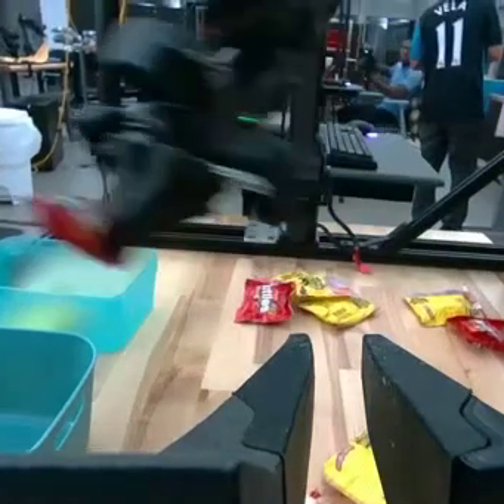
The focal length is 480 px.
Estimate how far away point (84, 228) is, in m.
0.29
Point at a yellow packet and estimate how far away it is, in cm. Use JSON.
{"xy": [436, 308], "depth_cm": 59.8}
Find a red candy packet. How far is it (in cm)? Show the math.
Pixel: (266, 302)
Opposite edges: (242, 300), (289, 303)
Span in pixels = √((289 − 242)² + (303 − 300)²) = 47 px
Physical span ≈ 5.9 cm
Depth = focal length × physical span / span in pixels = 480 × 5.9 / 47 = 60.3 cm
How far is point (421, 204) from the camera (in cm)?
105.1
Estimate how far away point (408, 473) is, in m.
0.07
